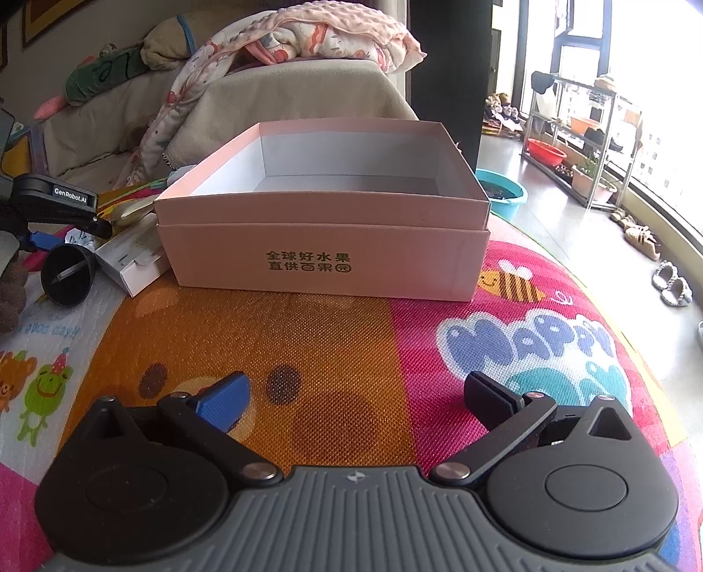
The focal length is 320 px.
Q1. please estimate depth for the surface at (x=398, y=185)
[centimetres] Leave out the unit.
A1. 31.7

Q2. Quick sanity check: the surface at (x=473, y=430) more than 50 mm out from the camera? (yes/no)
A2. yes

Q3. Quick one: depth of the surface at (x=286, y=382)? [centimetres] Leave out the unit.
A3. 15.5

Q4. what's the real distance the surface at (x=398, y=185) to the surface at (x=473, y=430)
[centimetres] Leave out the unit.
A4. 25.2

